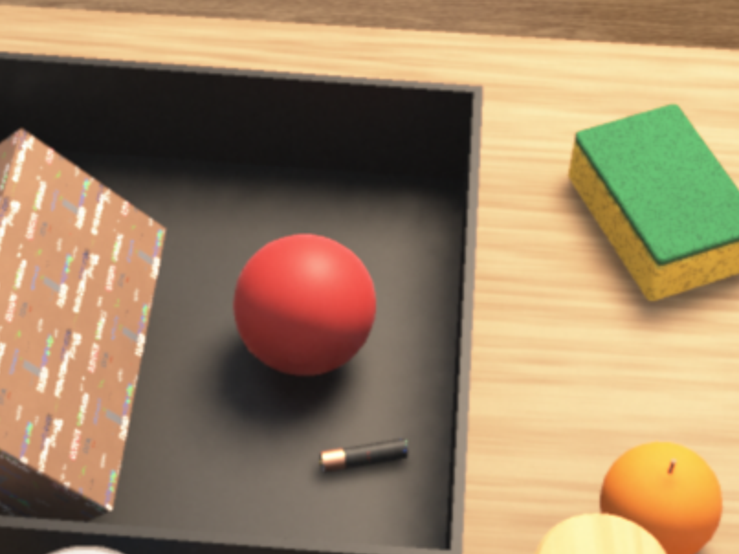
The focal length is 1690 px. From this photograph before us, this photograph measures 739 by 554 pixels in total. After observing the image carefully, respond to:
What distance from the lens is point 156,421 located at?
2.891 ft

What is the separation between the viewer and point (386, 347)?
91.5cm

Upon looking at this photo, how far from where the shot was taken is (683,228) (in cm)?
92.8

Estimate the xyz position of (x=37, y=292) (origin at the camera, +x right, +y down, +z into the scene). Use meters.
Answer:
(-0.160, 0.008, 0.815)

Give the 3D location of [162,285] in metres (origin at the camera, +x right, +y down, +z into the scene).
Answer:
(-0.115, 0.005, 0.938)

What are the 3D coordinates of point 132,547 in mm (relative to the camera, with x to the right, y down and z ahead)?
(-107, 122, 763)

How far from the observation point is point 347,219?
0.97m

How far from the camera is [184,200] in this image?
38.47 inches

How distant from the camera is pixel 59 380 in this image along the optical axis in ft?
2.63

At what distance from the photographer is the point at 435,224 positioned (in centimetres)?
97.1

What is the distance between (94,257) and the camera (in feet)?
2.80

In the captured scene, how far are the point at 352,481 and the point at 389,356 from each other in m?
0.08

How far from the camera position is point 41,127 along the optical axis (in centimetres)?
98.5
